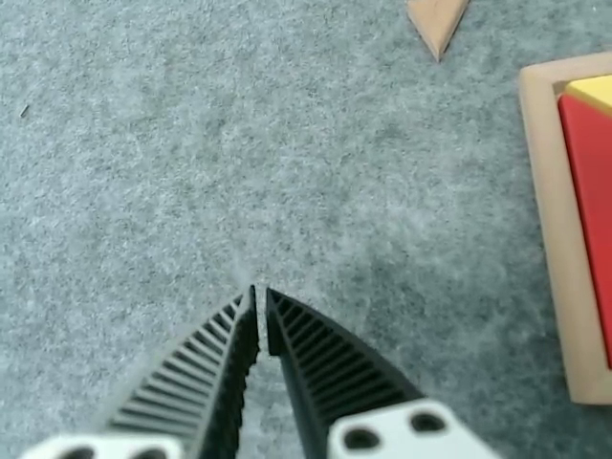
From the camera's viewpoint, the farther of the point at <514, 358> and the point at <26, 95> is the point at <26, 95>.
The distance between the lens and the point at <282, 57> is 209 millimetres.
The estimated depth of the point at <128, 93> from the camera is 238 millimetres.
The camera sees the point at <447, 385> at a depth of 143 millimetres.
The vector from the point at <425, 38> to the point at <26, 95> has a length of 240 millimetres.
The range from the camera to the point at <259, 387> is 164 millimetres.
